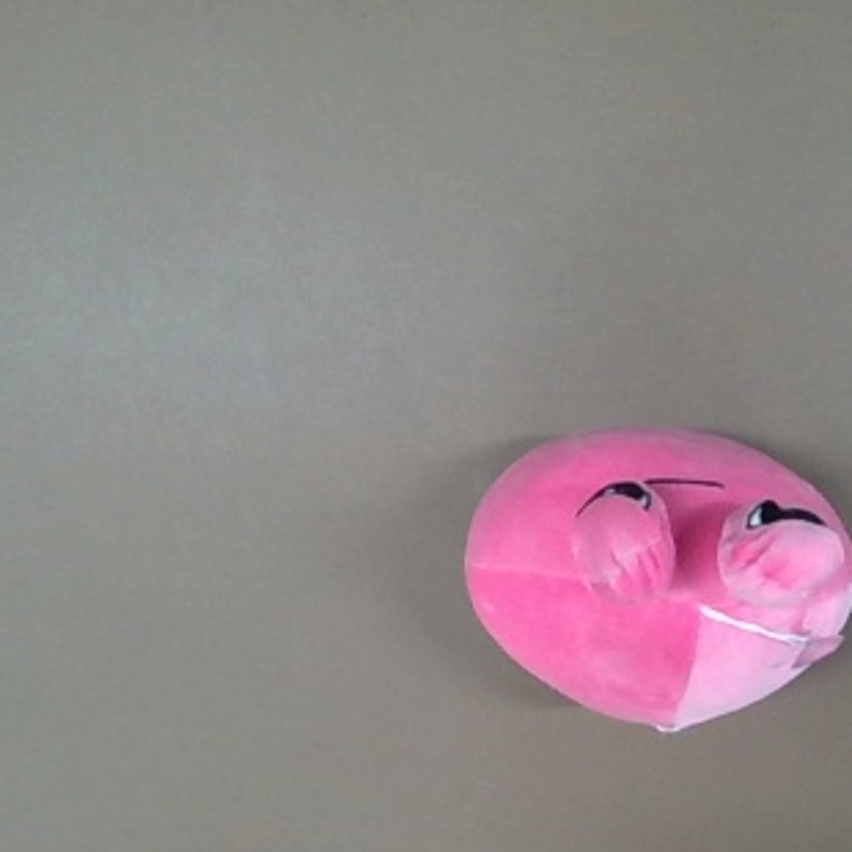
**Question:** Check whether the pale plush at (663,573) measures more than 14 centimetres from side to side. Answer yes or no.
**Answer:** Yes

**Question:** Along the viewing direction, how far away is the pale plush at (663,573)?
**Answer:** 42.1 centimetres

